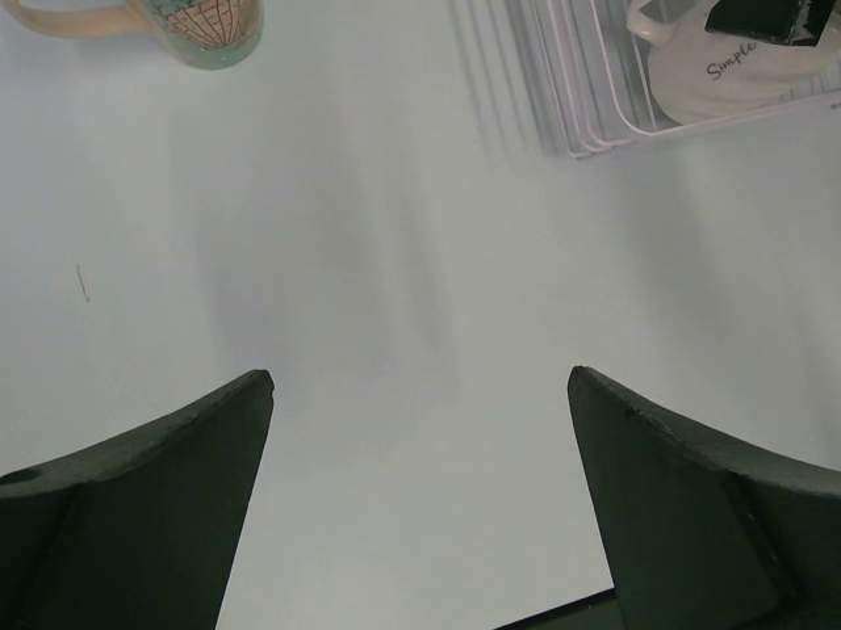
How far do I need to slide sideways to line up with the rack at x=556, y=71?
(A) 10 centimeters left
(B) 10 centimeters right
(B) 10 centimeters right
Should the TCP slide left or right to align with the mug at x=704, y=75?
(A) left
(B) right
(B) right
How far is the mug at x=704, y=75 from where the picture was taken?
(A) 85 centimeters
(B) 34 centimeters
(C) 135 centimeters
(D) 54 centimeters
(B) 34 centimeters
